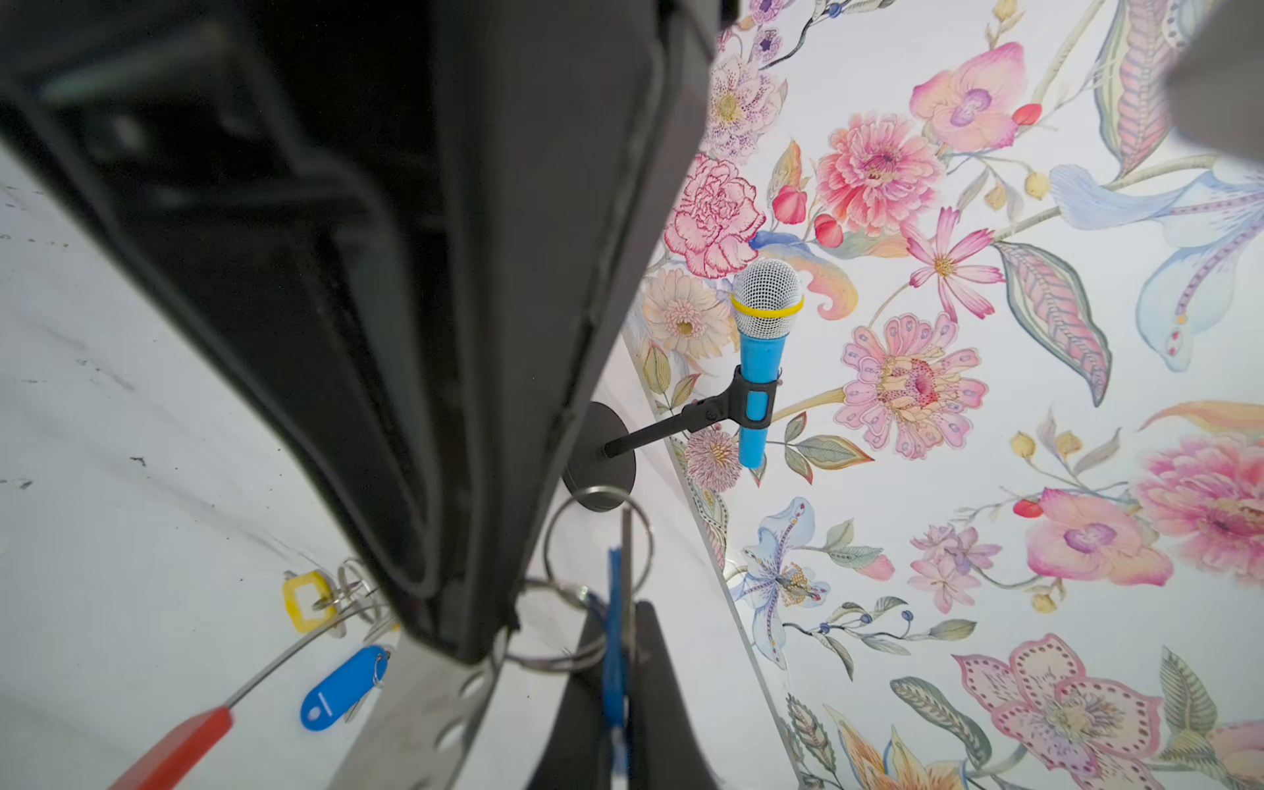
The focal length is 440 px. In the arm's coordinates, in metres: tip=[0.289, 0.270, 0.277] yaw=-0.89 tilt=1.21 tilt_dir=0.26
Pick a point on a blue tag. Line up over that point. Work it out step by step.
Blue tag: at (343, 686)
Where the gripper would land: (261, 653)
Gap right in the image ~ 0.047 m
Gap up in the image ~ -0.016 m
Image right, in the arm's axes = (cos(yaw), sin(yaw)) = (cos(-0.89), sin(-0.89)) = (0.629, -0.777)
Image up, in the arm's axes = (-sin(yaw), cos(yaw)) = (0.777, 0.629)
Move = gap right * image right + gap up * image up = 0.047 * (0.629, -0.777) + (-0.016) * (0.777, 0.629) = (0.017, -0.047) m
Goal = tip + move = (0.289, 0.270) + (0.017, -0.047) = (0.306, 0.223) m
Length of the move = sqrt(0.017**2 + (-0.047)**2) = 0.050 m
Lined up before moving (within 0.02 m)? 0.050 >= 0.02, so no
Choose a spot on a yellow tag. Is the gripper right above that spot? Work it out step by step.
Yellow tag: at (308, 601)
Where the gripper would land: (261, 653)
Gap right in the image ~ 0.016 m
Gap up in the image ~ 0.026 m
Image right, in the arm's axes = (cos(yaw), sin(yaw)) = (cos(-0.89), sin(-0.89)) = (0.629, -0.777)
Image up, in the arm's axes = (-sin(yaw), cos(yaw)) = (0.777, 0.629)
Move = gap right * image right + gap up * image up = 0.016 * (0.629, -0.777) + 0.026 * (0.777, 0.629) = (0.030, 0.004) m
Goal = tip + move = (0.289, 0.270) + (0.030, 0.004) = (0.319, 0.274) m
Length of the move = sqrt(0.030**2 + 0.004**2) = 0.030 m
Lined up (within 0.02 m)? 0.030 >= 0.02, so no
